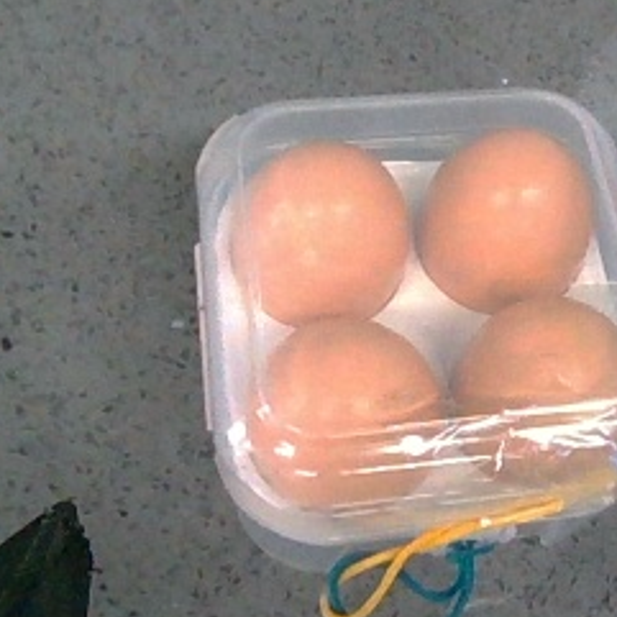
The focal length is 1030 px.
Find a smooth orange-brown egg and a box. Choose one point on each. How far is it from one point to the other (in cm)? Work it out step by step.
Smooth orange-brown egg: at (349, 400), depth ≈ 20.5 cm
Box: at (451, 464), depth ≈ 20.5 cm
Difference in the image plane ≈ 2.4 cm
Depth difference = 20.5 - 20.5 = 0.0 cm
Total distance = sqrt(difference in the image plane^2 + depth difference^2) = sqrt(2.4^2 + 0.0^2) = 2.4 cm
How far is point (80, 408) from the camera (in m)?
0.254
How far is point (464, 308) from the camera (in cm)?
22.9
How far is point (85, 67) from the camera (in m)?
0.307
